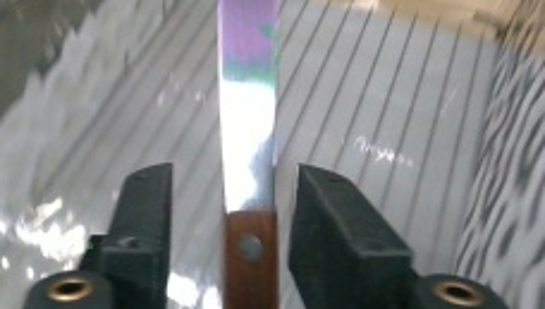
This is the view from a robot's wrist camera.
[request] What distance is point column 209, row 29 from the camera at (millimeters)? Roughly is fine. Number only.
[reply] 248
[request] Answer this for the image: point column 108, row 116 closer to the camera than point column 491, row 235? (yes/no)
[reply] No
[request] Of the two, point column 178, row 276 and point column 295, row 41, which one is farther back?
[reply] point column 295, row 41
